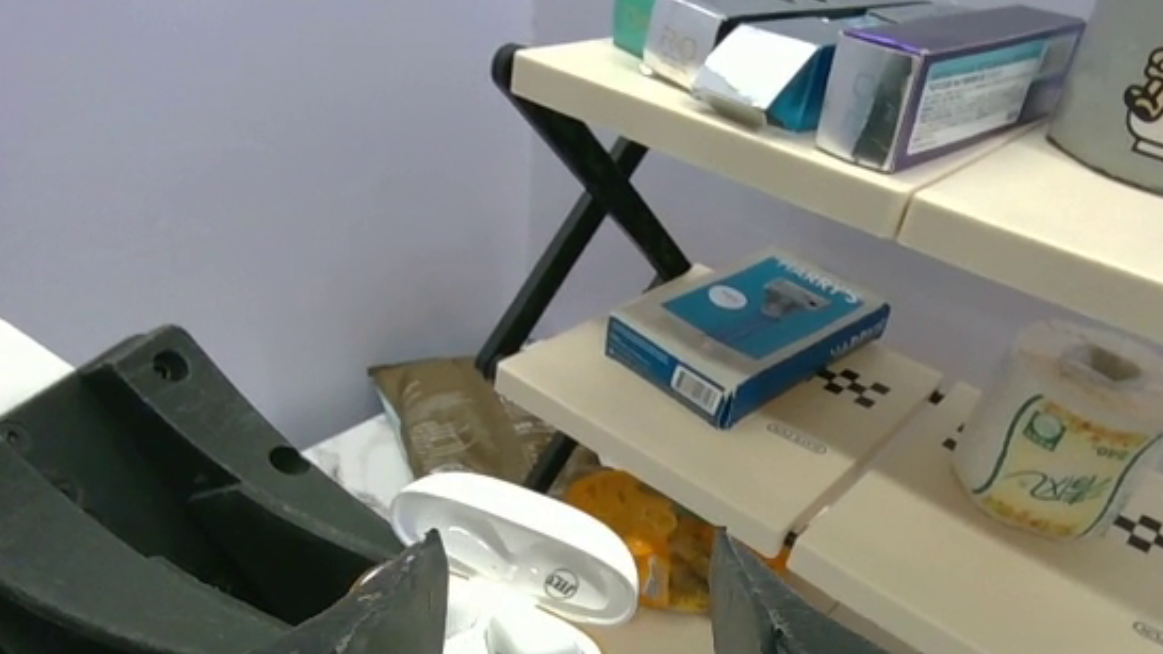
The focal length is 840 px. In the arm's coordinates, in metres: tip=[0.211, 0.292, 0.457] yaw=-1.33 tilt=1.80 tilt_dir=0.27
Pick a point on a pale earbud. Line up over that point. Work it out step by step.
Pale earbud: pixel (531, 648)
Where the gripper would land: (568, 639)
Gap right in the image ~ -0.007 m
Gap up in the image ~ -0.002 m
Image right, in the arm's axes = (cos(yaw), sin(yaw)) = (cos(-1.33), sin(-1.33)) = (0.238, -0.971)
Image up, in the arm's axes = (-sin(yaw), cos(yaw)) = (0.971, 0.238)
Move = gap right * image right + gap up * image up = -0.007 * (0.238, -0.971) + (-0.002) * (0.971, 0.238) = (-0.004, 0.006) m
New position = tip + move = (0.211, 0.292) + (-0.004, 0.006) = (0.207, 0.298) m
Distance to move = sqrt((-0.004)**2 + 0.006**2) = 0.007 m
Lined up already (within 0.02 m)? 0.007 < 0.02, so yes
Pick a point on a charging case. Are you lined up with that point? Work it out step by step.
Charging case: pixel (542, 569)
Where the gripper would land: (568, 639)
Gap right in the image ~ -0.006 m
Gap up in the image ~ 0.014 m
Image right, in the arm's axes = (cos(yaw), sin(yaw)) = (cos(-1.33), sin(-1.33)) = (0.238, -0.971)
Image up, in the arm's axes = (-sin(yaw), cos(yaw)) = (0.971, 0.238)
Move = gap right * image right + gap up * image up = -0.006 * (0.238, -0.971) + 0.014 * (0.971, 0.238) = (0.012, 0.009) m
New position = tip + move = (0.211, 0.292) + (0.012, 0.009) = (0.223, 0.301) m
Distance to move = sqrt(0.012**2 + 0.009**2) = 0.015 m
Lined up (within 0.02 m)? 0.015 < 0.02, so yes
